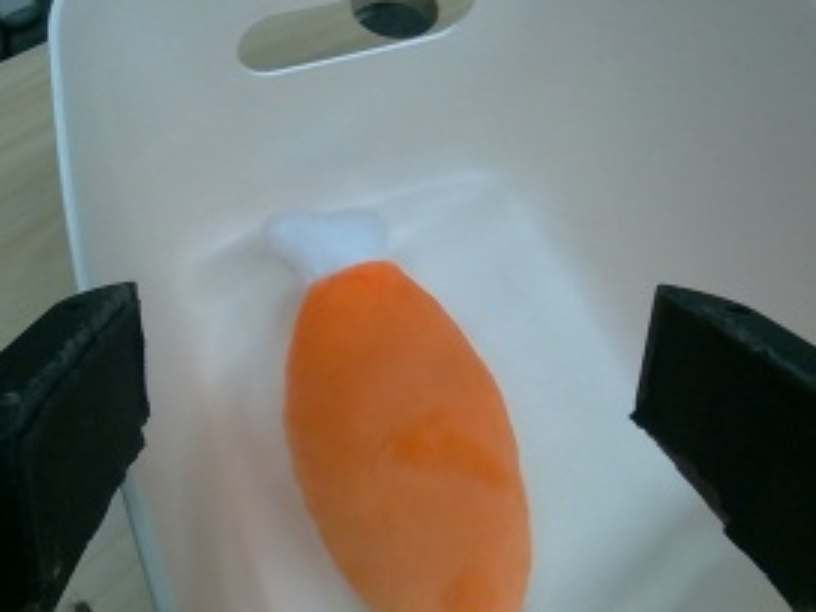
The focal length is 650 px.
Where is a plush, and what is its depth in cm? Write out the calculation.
Location: (406, 445)
Edges: (298, 479), (511, 426)
Span in the image = √((511 − 298)² + (479 − 426)²) = 219 px
Real span ≈ 7.3 cm
Depth = focal length × real span / span in the image = 650 × 7.3 / 219 = 21.7 cm
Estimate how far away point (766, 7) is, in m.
0.180
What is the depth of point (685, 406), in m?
0.088
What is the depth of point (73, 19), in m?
0.156
